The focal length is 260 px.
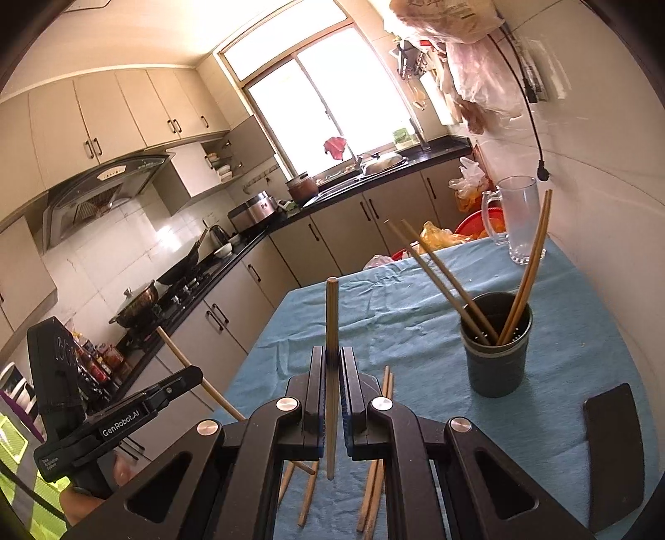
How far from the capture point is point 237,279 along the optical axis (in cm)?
139.1

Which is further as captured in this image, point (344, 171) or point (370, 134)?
point (344, 171)

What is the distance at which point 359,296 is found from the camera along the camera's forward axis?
0.555m

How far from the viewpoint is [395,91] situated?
1.439 m

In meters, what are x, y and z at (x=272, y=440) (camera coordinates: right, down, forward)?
(-0.015, 0.042, 0.060)

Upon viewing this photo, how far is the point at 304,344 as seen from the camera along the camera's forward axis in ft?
1.644

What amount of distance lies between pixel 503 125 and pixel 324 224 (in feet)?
3.932

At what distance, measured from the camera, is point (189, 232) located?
5.728 feet

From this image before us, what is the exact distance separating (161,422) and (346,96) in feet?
7.666

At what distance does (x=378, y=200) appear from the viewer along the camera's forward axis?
4.607 ft

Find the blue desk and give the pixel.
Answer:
(582, 353)

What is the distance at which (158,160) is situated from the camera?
3.577ft

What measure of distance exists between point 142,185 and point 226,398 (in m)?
1.554

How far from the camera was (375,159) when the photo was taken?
147.4cm

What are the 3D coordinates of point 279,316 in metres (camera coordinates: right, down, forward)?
(-0.127, 0.075, 0.657)

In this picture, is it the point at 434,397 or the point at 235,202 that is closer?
the point at 434,397

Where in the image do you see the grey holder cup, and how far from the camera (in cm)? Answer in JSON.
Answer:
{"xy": [496, 352], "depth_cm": 19.2}

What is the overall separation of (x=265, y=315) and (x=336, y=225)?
71.3 centimetres

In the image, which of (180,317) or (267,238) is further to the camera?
(267,238)
